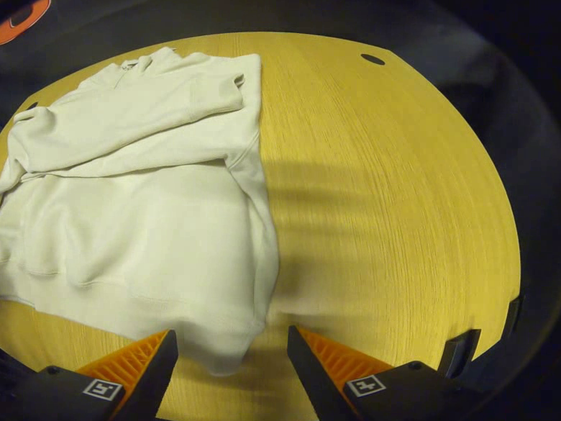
Q1. What is the distance between the camera and the surface at <88, 206>? Give it in cm. Roughly is fine.
A1. 16 cm.

Q2. the surface at <355, 352> vs the surface at <75, 163>, which is further away
A2. The surface at <75, 163>.

Q3. How far is the surface at <88, 206> from the surface at <50, 138>? Give it in cm. Roughly is fine.
A3. 22 cm.

Q4. The surface at <359, 145> or the surface at <263, 174>, which one's closer?
A4. The surface at <263, 174>.

Q5. Estimate the distance from the camera to the surface at <393, 150>. Give it in cm. Roughly is fine.
A5. 24 cm.

